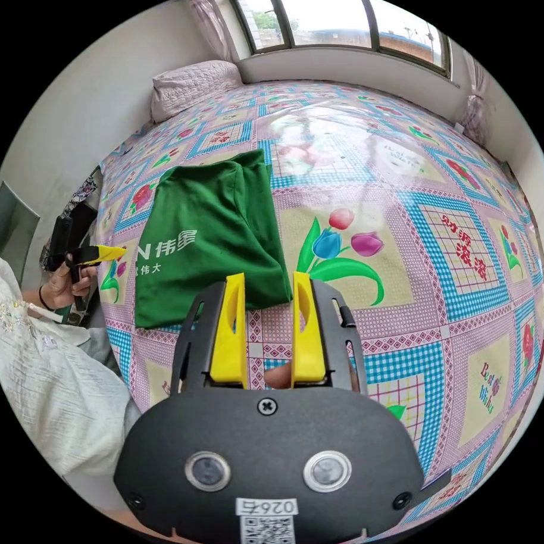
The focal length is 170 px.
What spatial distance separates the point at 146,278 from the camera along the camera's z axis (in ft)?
0.981

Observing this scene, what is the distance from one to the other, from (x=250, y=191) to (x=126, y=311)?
0.404 meters

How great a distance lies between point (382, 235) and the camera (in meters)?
0.255

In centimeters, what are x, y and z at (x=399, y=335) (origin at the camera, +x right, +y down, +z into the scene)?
(18.8, 9.1, 19.1)

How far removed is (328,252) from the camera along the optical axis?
26.2 centimetres

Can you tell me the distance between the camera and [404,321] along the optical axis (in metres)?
0.197

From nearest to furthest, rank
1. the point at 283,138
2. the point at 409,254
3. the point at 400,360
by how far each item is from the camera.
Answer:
the point at 400,360, the point at 409,254, the point at 283,138

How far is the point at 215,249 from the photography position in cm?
28.6

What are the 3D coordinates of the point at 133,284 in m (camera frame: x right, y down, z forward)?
(-0.339, 0.027, 0.325)

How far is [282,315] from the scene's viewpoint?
237mm

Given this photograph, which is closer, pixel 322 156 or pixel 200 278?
pixel 200 278

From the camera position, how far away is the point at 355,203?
0.955 feet

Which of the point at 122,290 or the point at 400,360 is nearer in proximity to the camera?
the point at 400,360

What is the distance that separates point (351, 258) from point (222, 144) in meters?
0.596

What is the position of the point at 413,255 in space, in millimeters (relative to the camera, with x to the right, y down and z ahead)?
(248, -33, 230)

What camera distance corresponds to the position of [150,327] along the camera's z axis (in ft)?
0.878

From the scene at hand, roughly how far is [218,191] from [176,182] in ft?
0.646

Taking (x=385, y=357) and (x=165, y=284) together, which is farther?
(x=165, y=284)

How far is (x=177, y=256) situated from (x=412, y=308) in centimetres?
42.6

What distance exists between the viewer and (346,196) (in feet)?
0.993

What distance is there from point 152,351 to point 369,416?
1.184ft

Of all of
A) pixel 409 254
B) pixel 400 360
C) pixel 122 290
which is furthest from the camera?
pixel 122 290

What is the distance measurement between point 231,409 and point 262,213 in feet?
0.981
